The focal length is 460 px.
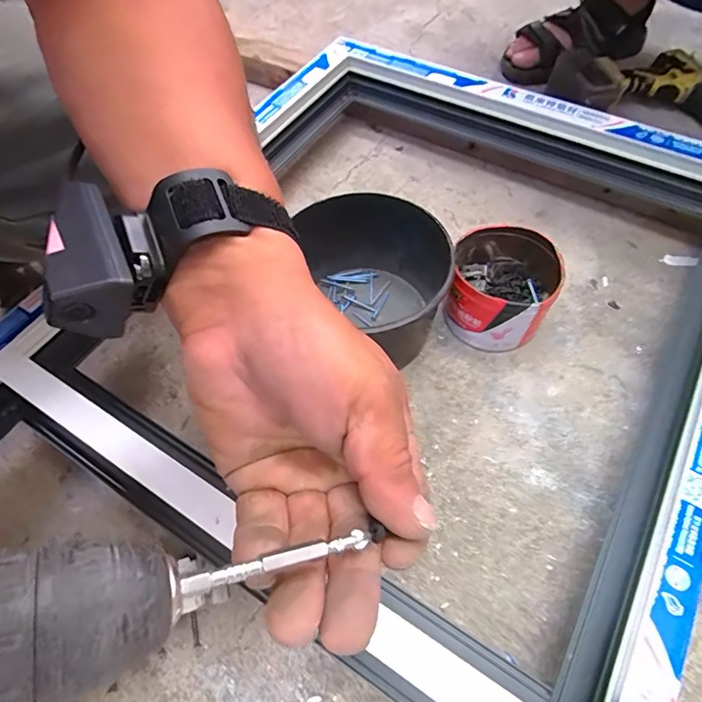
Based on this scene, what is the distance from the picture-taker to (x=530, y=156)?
2.048 ft

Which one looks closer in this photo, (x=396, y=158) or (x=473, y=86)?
(x=473, y=86)

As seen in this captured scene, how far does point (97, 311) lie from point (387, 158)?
609 mm

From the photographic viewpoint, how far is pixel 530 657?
376mm

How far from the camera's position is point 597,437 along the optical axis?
461 millimetres

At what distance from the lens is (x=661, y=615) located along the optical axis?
0.301m

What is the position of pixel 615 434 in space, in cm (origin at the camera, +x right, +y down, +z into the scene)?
(26.3, 8.3, 46.2)

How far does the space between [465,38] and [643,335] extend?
2.379ft

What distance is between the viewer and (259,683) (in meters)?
0.378

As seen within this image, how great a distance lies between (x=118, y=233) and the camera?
197 millimetres

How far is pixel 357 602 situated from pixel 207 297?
0.422 feet

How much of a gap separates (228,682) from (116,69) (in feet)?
1.423

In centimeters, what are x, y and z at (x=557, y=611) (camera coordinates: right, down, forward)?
(17.4, 21.9, 39.1)

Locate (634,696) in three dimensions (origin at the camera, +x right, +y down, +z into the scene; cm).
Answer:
(17.2, 20.9, 28.2)

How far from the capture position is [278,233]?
203mm

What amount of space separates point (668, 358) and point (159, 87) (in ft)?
1.705

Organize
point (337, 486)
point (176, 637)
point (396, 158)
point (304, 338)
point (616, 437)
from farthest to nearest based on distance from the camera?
point (396, 158), point (616, 437), point (176, 637), point (337, 486), point (304, 338)

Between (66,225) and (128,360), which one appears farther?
(128,360)

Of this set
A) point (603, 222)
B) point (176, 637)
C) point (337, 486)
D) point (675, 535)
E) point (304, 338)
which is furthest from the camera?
point (603, 222)

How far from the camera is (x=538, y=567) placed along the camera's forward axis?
40.7cm

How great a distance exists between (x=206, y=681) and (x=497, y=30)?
43.11 inches

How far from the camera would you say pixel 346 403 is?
171 millimetres

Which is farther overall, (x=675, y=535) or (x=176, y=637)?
(x=176, y=637)
